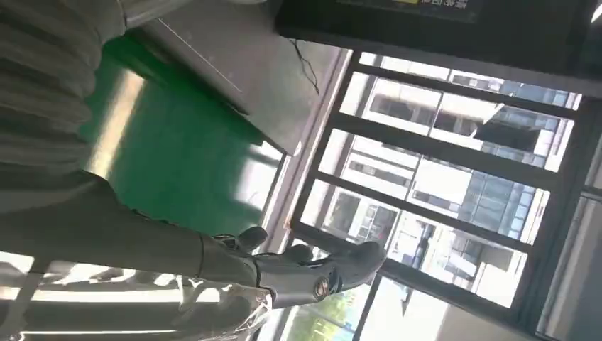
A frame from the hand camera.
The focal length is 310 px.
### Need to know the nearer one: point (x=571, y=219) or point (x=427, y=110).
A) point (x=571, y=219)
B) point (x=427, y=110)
A

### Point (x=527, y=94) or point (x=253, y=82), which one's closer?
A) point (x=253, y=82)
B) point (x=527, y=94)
A

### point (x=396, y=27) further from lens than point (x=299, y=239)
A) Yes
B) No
B

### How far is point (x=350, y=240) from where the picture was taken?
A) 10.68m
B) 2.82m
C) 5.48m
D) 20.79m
B

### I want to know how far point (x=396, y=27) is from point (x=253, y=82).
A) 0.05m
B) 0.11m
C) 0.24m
C

